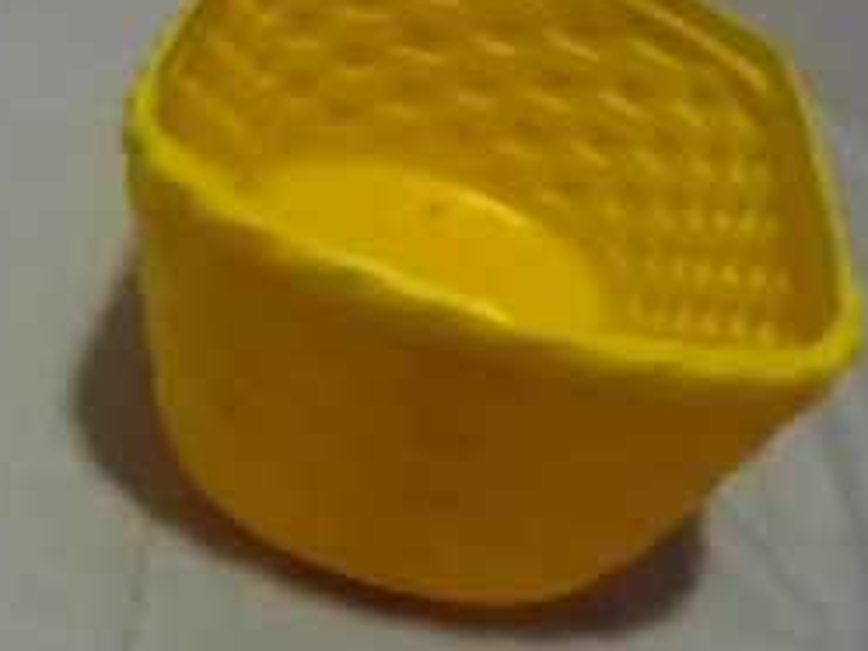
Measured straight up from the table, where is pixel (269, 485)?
Approximately 2.6 centimetres

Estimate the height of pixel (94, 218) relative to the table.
Approximately 0.0 centimetres

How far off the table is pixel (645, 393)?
Approximately 9.2 centimetres

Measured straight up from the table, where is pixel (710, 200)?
Approximately 5.7 centimetres

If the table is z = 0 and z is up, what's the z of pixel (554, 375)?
Approximately 9.3 centimetres

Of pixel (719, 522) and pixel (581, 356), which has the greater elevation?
Pixel (581, 356)

